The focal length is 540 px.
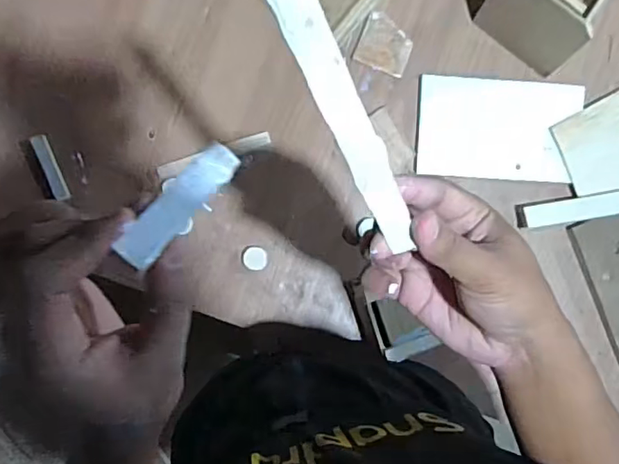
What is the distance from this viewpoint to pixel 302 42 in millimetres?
233

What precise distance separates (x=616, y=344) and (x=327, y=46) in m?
0.65

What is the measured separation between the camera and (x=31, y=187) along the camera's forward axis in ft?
2.32

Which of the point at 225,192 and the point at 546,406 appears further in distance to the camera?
the point at 225,192

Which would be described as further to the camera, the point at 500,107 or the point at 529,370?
the point at 500,107

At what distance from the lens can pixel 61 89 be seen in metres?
0.71

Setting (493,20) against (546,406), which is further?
(493,20)

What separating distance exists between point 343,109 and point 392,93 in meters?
0.50

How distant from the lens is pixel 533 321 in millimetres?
310

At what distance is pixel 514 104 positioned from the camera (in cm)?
71.8

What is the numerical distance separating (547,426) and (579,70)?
52.8 cm

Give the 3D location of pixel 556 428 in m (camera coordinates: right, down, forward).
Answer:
(0.163, 0.129, 0.330)

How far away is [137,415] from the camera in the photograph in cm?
25.7

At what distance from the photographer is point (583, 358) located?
0.33 m

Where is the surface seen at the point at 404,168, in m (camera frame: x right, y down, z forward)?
(0.125, -0.074, 0.714)

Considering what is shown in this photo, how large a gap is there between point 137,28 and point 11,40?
14.8cm

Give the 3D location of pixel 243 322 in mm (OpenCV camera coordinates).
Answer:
(-82, 122, 702)

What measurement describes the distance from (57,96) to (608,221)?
0.71 m

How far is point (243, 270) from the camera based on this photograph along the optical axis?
2.313 ft

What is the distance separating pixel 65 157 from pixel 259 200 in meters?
0.24

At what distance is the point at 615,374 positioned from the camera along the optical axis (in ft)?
2.28
